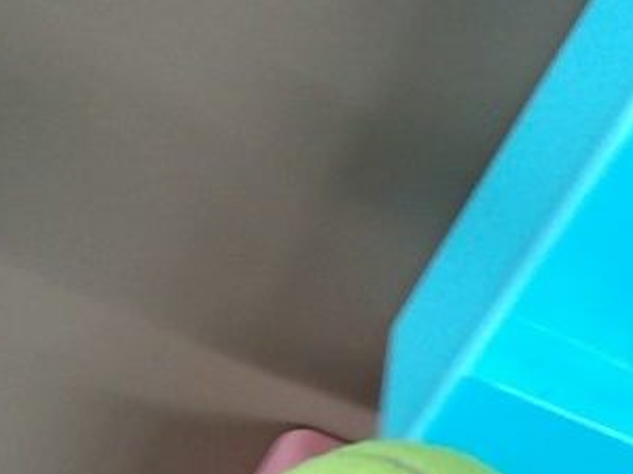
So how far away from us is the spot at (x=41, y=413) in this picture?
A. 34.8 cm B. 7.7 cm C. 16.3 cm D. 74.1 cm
A. 34.8 cm
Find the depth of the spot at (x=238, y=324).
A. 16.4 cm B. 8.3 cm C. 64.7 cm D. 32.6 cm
D. 32.6 cm
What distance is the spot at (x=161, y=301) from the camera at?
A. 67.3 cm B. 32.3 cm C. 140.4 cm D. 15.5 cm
B. 32.3 cm
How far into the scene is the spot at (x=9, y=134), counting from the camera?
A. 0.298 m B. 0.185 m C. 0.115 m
A. 0.298 m
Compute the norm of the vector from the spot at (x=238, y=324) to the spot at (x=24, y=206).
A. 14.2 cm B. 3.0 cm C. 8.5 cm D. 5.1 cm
C. 8.5 cm
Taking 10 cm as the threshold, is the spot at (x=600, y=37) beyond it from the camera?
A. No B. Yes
B. Yes
